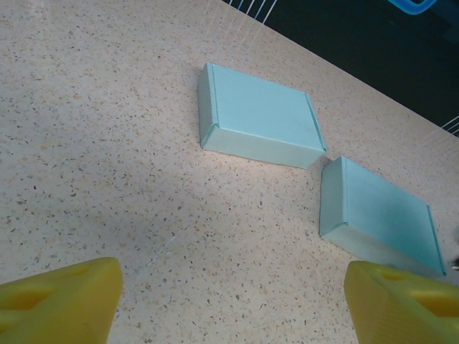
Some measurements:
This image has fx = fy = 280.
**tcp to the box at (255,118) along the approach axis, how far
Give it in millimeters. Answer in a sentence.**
Only counting the approach direction, the box at (255,118) is forward of the fingertip plane by 246 mm.

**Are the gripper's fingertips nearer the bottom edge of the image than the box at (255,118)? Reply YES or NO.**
YES.

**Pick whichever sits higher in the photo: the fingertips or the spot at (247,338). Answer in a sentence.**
The fingertips are higher in the photo.

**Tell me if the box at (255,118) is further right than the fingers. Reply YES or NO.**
YES

